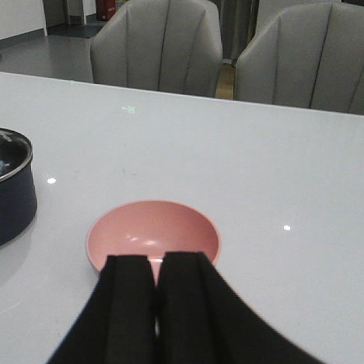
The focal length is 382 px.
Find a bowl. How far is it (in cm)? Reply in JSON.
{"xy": [153, 229], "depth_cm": 44.0}
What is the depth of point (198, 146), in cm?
68.8
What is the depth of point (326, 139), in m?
0.710
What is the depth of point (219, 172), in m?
0.609
